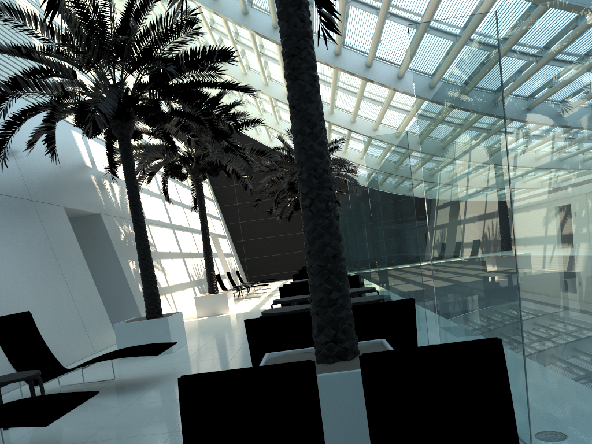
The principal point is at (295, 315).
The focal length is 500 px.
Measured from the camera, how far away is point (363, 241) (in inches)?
342

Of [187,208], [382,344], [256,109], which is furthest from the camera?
[256,109]

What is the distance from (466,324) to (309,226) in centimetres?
127

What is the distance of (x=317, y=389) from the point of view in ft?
8.27

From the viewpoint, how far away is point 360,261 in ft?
28.6

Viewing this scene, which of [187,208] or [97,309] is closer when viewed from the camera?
[97,309]

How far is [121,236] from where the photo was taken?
46.3 ft

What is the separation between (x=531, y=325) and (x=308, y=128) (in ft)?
6.41

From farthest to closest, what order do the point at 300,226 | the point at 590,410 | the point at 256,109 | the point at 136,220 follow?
the point at 300,226, the point at 256,109, the point at 136,220, the point at 590,410

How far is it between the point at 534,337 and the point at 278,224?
31408 mm

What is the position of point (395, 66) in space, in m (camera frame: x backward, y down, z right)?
(-14.52, -7.19, 2.86)

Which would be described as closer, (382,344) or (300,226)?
(382,344)

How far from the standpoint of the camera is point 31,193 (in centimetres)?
1009

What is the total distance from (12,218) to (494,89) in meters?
8.82

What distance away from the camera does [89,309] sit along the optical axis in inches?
425

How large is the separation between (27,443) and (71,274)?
6488mm

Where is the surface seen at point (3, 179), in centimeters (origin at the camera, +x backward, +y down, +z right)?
(-928, -251, -539)

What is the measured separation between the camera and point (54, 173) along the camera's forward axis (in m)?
11.4

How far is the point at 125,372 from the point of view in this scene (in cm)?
781

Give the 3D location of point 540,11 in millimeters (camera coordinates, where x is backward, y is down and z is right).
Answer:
(-2398, -1449, 1162)

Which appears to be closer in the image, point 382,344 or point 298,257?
point 382,344

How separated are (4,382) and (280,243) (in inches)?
1145

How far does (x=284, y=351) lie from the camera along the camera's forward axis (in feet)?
13.7
